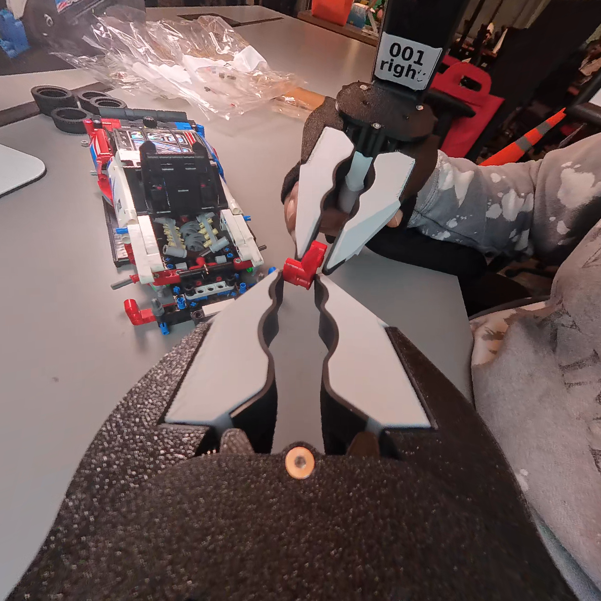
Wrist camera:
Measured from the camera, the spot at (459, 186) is 28 centimetres away.
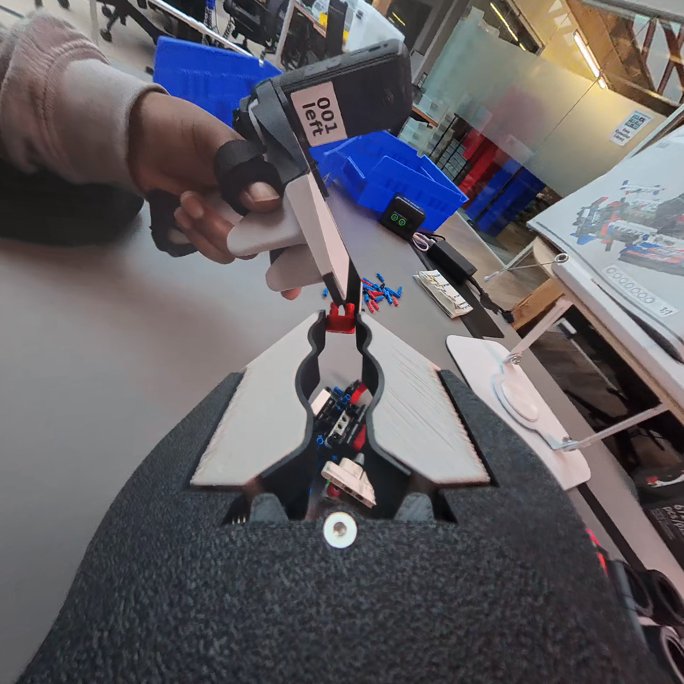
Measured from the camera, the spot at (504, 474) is 6 centimetres away.
